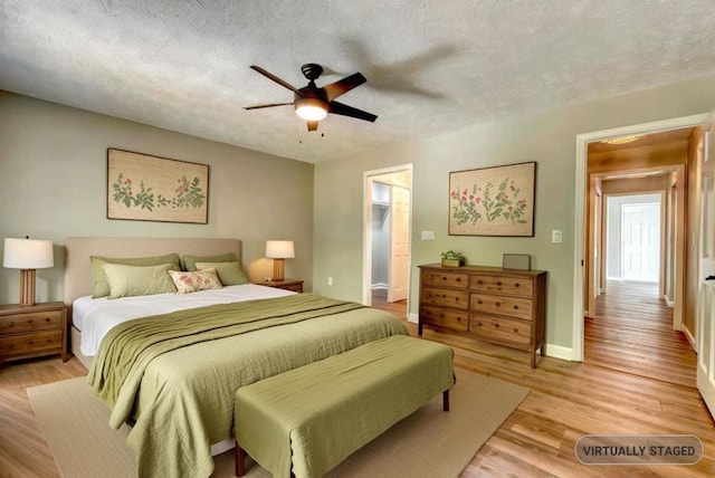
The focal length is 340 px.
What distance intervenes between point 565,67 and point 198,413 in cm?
325

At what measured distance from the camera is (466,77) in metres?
2.73

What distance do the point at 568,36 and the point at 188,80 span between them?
2.81m

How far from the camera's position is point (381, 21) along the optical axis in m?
2.02

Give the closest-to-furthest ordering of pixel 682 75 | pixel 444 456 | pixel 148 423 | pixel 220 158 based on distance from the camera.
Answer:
1. pixel 148 423
2. pixel 444 456
3. pixel 682 75
4. pixel 220 158

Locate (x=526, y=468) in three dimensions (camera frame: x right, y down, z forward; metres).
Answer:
(0.87, 1.18, 1.75)

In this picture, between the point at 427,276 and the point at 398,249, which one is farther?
the point at 398,249

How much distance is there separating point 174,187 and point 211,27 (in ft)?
8.36

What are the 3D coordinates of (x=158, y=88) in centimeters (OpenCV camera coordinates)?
(-174, -131, 299)

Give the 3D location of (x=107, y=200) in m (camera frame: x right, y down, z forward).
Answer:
(-2.70, -0.42, 3.70)

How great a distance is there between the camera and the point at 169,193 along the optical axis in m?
4.12

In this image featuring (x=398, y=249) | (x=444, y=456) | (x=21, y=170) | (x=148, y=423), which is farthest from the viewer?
(x=398, y=249)

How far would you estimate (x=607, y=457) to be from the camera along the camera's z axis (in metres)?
1.86

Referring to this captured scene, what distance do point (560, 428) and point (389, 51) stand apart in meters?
2.68

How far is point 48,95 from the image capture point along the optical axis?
3166 millimetres

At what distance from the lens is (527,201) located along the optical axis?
357 cm

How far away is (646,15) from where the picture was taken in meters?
1.94

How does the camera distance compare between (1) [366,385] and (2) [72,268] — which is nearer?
(1) [366,385]

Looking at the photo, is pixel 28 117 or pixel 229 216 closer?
pixel 28 117

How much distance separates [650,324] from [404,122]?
4257 millimetres

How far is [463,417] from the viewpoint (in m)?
2.24

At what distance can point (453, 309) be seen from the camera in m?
3.64

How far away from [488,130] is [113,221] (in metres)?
4.30
